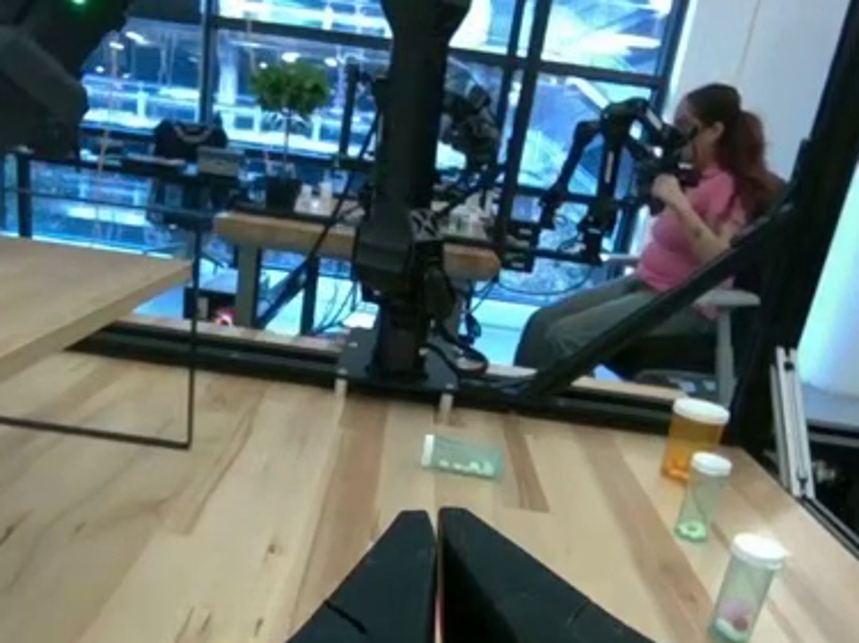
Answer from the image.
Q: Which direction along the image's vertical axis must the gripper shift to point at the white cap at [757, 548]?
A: down
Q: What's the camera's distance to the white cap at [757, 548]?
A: 16.0 in
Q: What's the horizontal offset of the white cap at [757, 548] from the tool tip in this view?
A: right by 8.1 in
